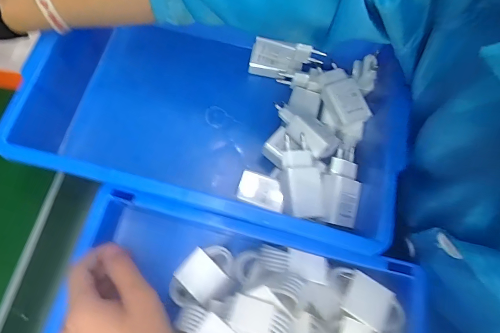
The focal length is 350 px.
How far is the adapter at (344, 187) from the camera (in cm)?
35.6
